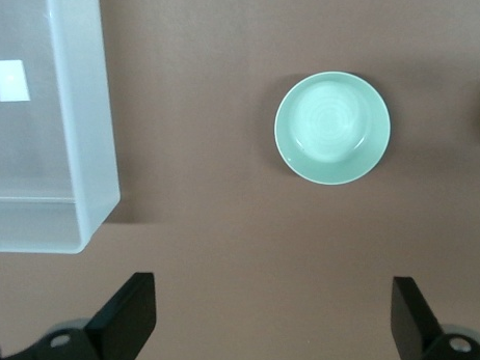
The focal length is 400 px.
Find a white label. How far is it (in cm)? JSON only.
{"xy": [8, 74], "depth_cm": 44.7}
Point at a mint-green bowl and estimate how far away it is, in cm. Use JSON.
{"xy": [331, 118], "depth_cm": 45.9}
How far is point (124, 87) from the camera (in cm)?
45.1
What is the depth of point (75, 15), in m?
0.377
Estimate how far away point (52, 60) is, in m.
0.444
